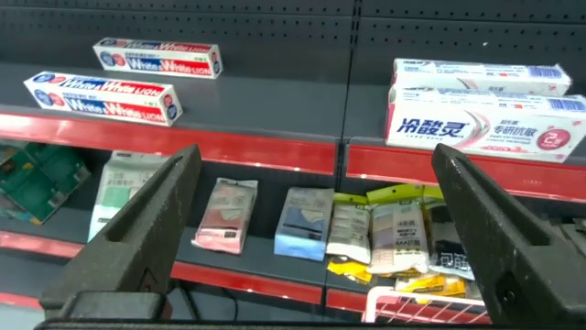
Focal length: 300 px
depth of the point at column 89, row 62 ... 56.9 centimetres
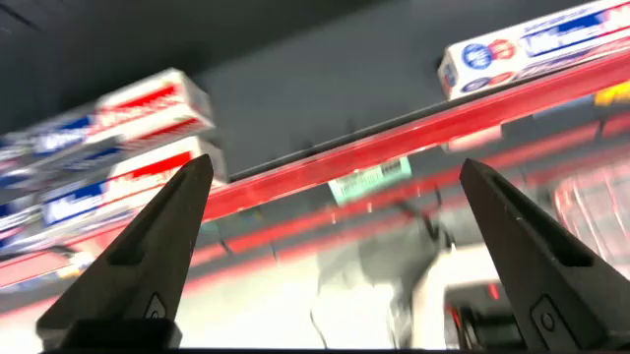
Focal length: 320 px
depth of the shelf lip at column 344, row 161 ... 33.2 centimetres
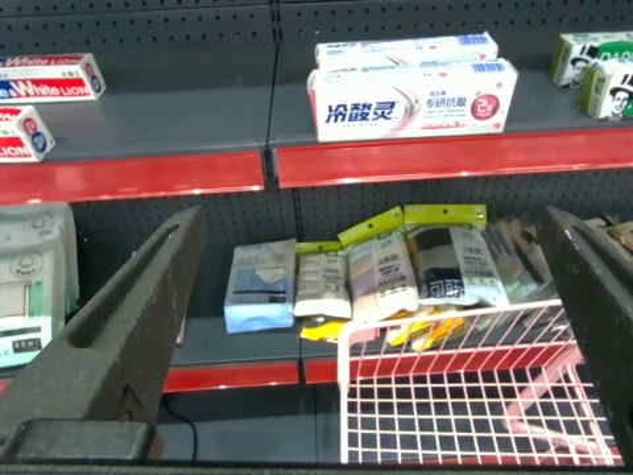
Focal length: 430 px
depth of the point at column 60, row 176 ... 44.0 centimetres
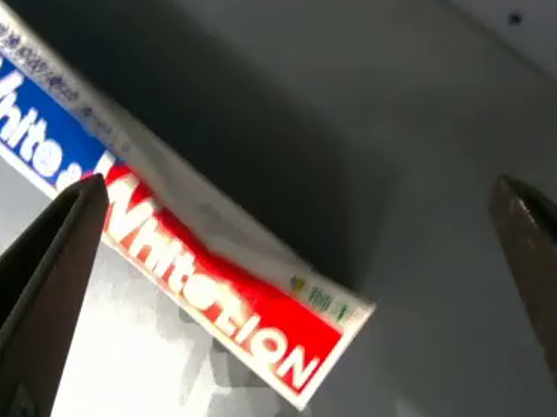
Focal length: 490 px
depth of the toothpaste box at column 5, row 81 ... 16.0 centimetres
